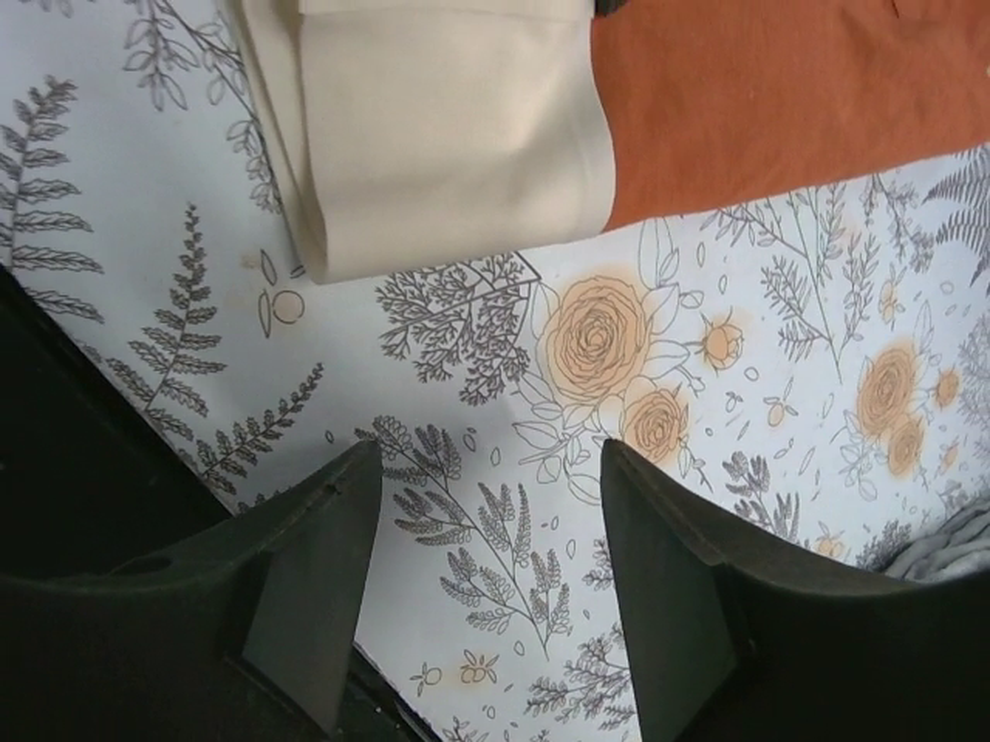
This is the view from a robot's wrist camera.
The grey cloth at pixel <953, 552>, when compared with the floral table cover at pixel <789, 347> in the photo, sits on the right.
Toward the grey cloth at pixel <953, 552>, the floral table cover at pixel <789, 347> must move in the image in this vertical direction: down.
